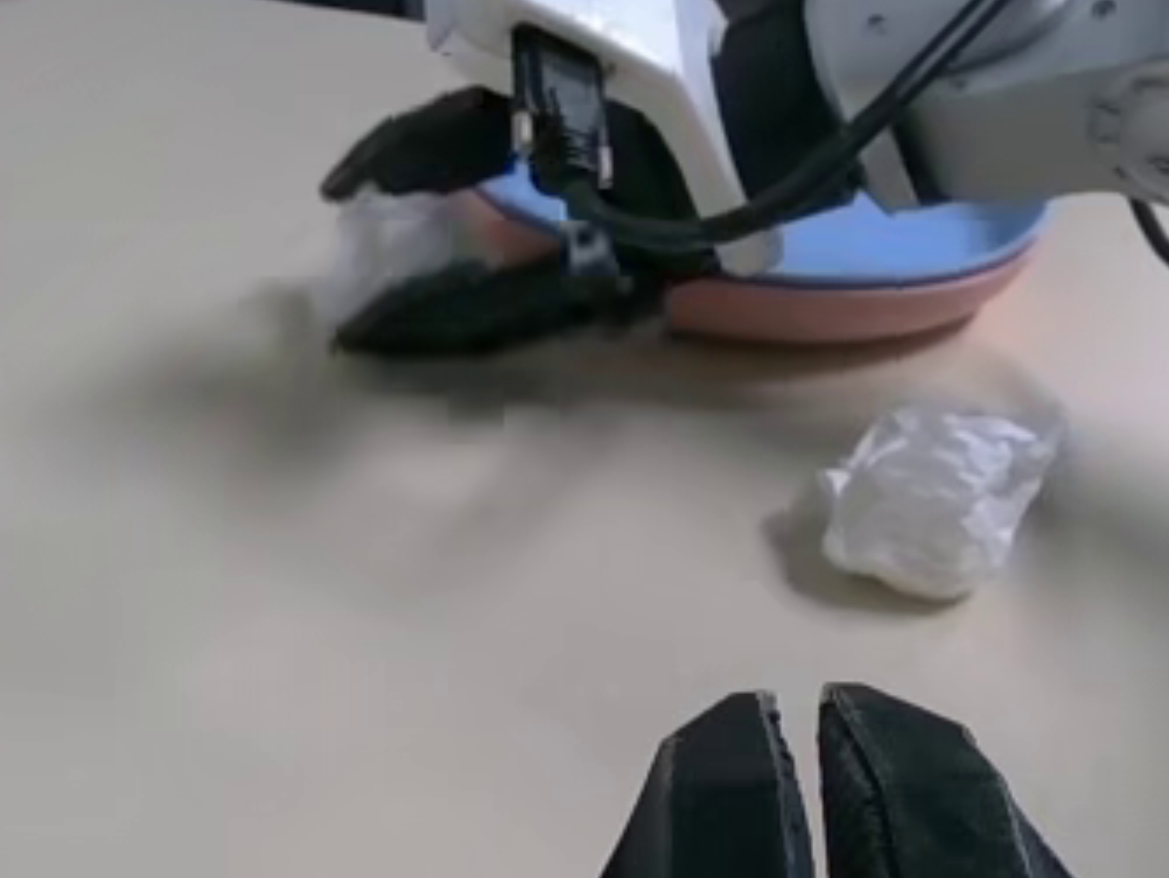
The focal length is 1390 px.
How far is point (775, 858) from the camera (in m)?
0.07
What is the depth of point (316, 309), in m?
0.39
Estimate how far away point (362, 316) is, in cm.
36.4
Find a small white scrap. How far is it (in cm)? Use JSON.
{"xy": [932, 491], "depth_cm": 29.9}
